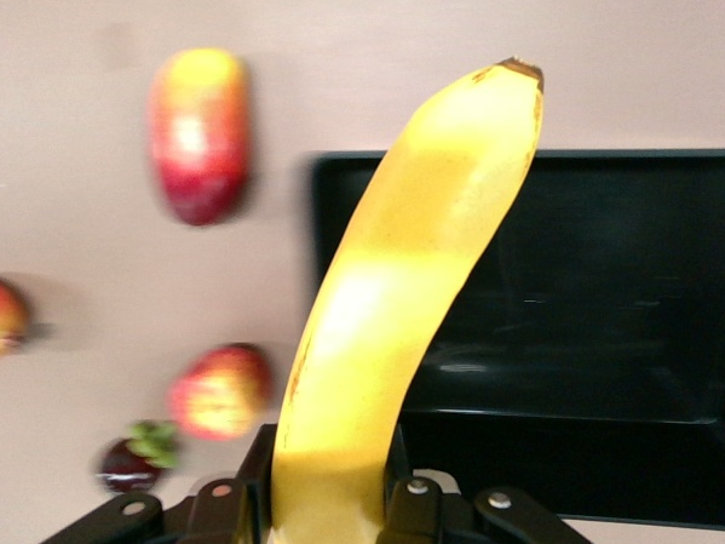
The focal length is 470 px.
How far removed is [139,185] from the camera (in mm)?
371

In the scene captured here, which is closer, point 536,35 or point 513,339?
point 536,35

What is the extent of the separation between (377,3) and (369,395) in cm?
28.4

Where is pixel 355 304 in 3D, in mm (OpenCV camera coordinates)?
(-2, 8, 115)

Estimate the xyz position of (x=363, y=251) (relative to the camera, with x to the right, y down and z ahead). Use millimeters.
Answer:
(0, -5, 114)

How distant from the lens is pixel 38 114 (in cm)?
36.1

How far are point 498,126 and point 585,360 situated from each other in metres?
0.33

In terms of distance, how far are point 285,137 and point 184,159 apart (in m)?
0.08

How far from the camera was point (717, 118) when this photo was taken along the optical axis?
31.1 centimetres

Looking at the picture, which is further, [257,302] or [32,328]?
[32,328]

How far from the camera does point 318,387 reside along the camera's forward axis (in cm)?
12.0

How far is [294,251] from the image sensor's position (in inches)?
14.82

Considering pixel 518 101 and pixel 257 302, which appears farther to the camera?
pixel 257 302

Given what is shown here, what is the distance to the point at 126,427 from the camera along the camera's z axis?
45.8 cm

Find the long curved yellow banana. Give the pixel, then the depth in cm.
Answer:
(389, 327), 11.6 cm

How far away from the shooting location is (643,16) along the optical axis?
0.974 feet

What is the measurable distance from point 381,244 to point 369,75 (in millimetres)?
251

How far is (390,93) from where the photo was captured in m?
0.33
